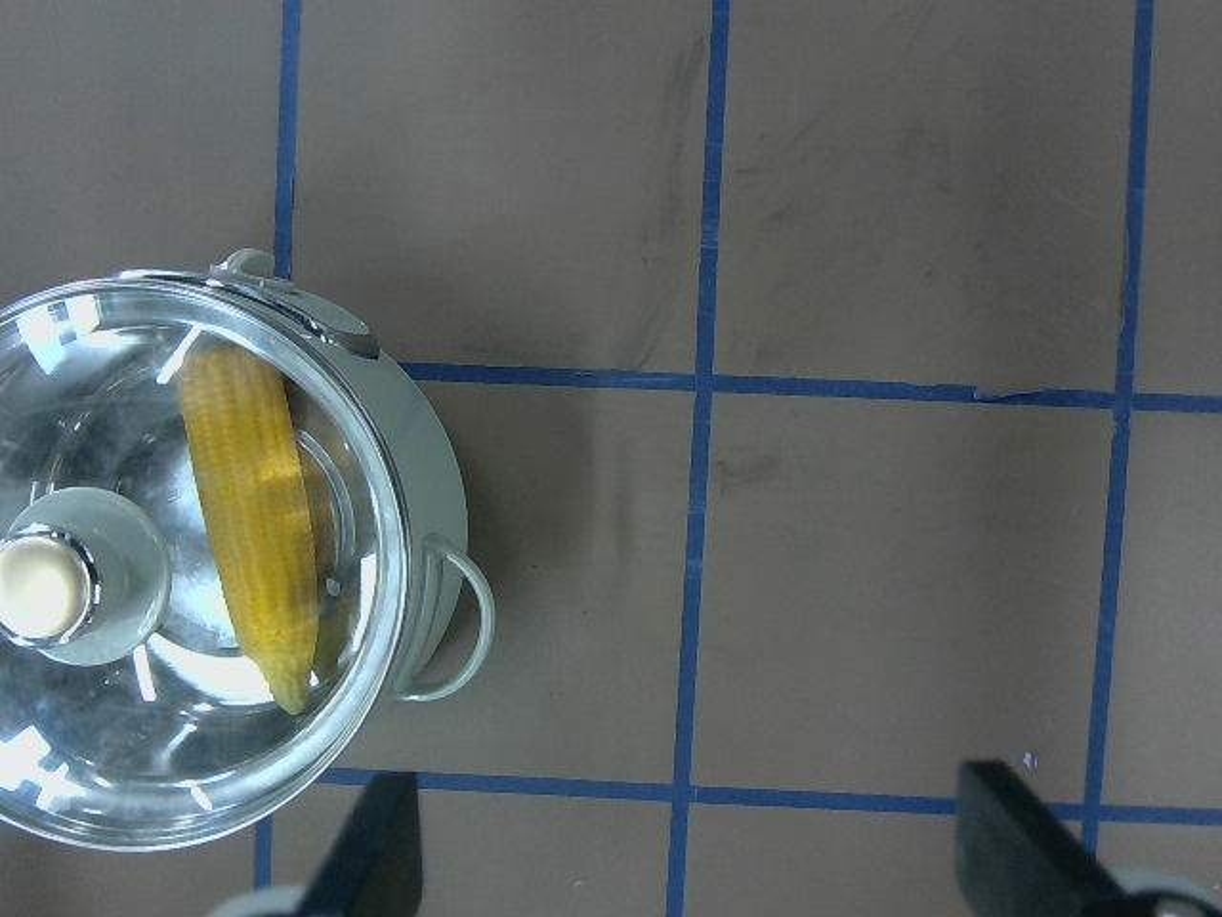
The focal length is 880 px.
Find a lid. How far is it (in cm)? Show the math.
Position in the image: (115, 746)
Endpoints: (203, 279), (203, 839)
Span in pixels = 839 − 279 = 560 px
Real span ≈ 24.7 cm
Depth = focal length × real span / span in pixels = 880 × 24.7 / 560 = 38.8 cm
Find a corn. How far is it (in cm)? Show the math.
Position in the image: (256, 516)
Endpoints: (208, 537), (311, 517)
Span in pixels = √((311 − 208)² + (537 − 517)²) = 105 px
Real span ≈ 4.8 cm
Depth = focal length × real span / span in pixels = 880 × 4.8 / 105 = 40.2 cm
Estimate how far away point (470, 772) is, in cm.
51.8
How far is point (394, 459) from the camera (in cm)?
39.7
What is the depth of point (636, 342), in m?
0.503
